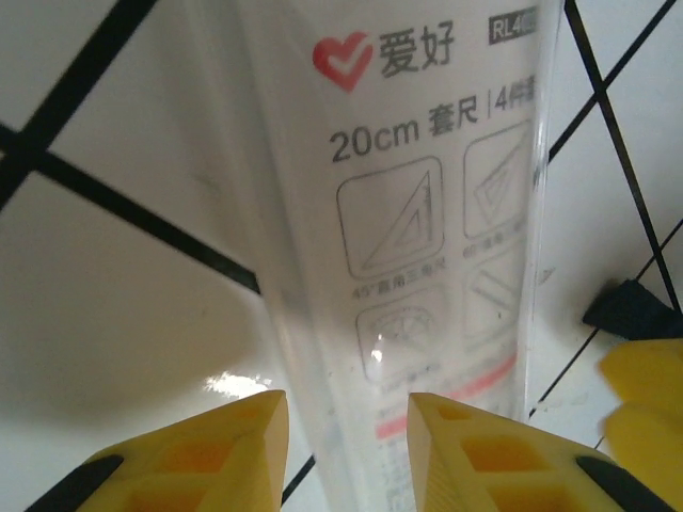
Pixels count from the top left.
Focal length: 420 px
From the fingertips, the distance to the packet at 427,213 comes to 5 cm.
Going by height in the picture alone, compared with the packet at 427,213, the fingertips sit lower.
